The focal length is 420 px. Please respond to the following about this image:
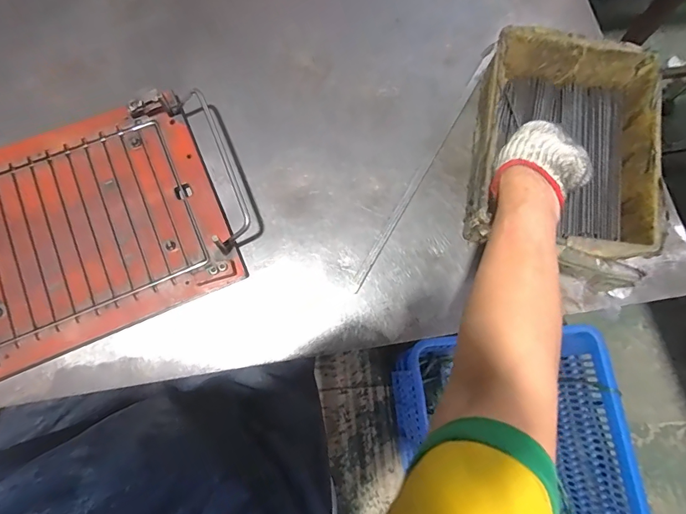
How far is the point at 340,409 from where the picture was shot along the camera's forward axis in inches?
42.72

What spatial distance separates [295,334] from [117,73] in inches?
15.20

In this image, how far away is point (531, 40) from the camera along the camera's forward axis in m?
0.47

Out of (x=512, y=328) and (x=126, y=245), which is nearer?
(x=512, y=328)

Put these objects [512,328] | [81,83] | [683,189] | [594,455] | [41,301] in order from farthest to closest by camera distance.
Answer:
[683,189] > [594,455] > [81,83] > [41,301] > [512,328]

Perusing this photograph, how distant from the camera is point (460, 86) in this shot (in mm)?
524

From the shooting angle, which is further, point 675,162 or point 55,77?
point 675,162

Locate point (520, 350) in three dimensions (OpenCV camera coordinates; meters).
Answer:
(0.111, 0.059, 0.260)

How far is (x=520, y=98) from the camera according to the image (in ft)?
1.67

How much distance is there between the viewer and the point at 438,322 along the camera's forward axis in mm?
451

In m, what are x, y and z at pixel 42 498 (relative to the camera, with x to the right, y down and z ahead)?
(-0.176, 0.142, 0.245)

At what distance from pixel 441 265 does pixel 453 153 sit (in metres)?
0.14

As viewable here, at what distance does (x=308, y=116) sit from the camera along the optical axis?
20.05 inches

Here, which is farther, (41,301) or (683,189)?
(683,189)

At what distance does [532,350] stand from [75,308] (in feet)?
1.41

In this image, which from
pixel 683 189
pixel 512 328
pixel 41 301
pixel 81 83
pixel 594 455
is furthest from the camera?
pixel 683 189

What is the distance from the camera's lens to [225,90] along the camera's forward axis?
1.677ft

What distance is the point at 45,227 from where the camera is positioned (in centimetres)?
45.3

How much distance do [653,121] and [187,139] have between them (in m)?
0.51

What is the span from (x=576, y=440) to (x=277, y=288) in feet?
2.84

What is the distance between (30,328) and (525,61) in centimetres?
61.7

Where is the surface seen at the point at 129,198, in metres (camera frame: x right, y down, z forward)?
(-0.237, -0.066, 0.464)

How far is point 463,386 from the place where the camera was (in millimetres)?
274
